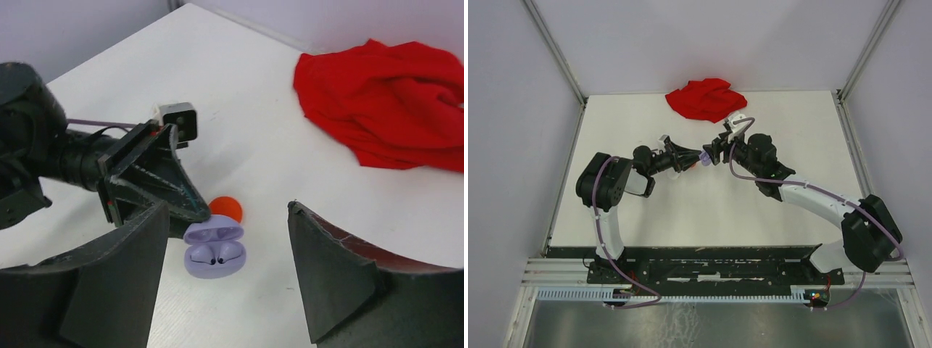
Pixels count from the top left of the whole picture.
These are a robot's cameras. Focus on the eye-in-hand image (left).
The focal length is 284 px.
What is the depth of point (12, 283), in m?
0.04
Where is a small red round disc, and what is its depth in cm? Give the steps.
Position in the image: (227, 208)
Opposite edges: (210, 201), (243, 212)
Size in pixels = sqrt((243 - 210)^2 + (212 - 201)^2) = 35 px
Actual size ≈ 4.6 cm
Distance from the camera = focal length * actual size / size in pixels = 284 * 4.6 / 35 = 37.3 cm
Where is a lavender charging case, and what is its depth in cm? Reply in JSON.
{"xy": [214, 250], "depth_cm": 21.4}
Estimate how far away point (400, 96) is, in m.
0.38
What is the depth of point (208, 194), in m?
0.41
